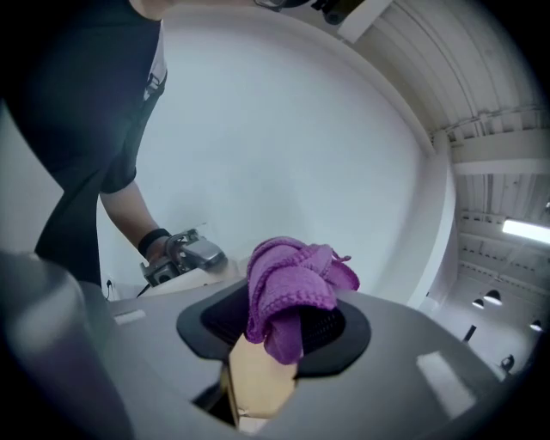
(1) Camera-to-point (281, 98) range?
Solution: around 51.6 cm
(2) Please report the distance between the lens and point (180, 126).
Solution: around 43.5 cm
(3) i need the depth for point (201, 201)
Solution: around 51.0 cm
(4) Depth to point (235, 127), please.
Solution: around 49.7 cm
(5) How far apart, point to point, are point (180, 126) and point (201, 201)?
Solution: around 36.6 cm
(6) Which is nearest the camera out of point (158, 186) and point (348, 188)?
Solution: point (158, 186)
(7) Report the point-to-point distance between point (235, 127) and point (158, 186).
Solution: around 43.2 cm
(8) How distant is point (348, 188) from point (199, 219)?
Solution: around 75.9 cm
